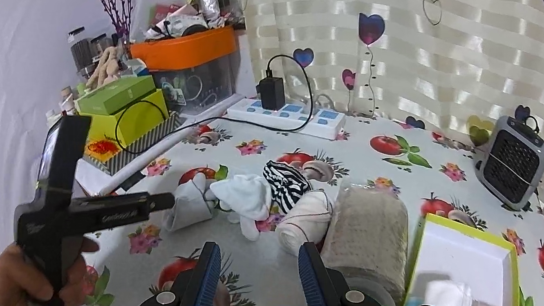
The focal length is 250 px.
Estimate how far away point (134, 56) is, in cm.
59.1
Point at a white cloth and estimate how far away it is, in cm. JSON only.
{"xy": [246, 195], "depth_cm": 30.8}
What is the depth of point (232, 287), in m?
0.260
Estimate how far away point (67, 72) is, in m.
0.741
